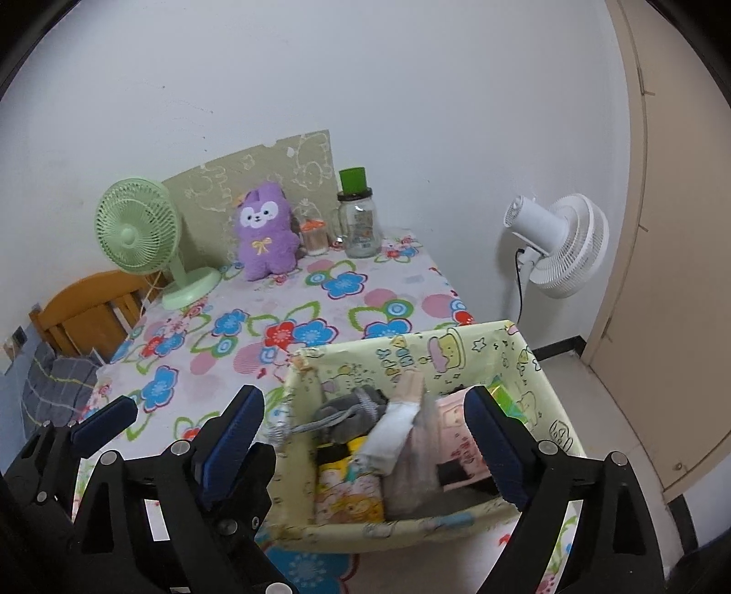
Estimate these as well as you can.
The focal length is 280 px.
Estimate the camera's range to pixel x=351, y=373. (Unit: centimeters)
24

Give me the depth of pixel x=242, y=297. (Unit: centimeters)
53

Depth comparison between pixel x=433, y=288 and pixel x=458, y=425: which is farther?
pixel x=433, y=288

Given pixel x=501, y=347 and pixel x=232, y=145, return the one farther from the camera.
pixel x=232, y=145

What's the z-distance of pixel x=524, y=217 from the camera, in centimeters?
54

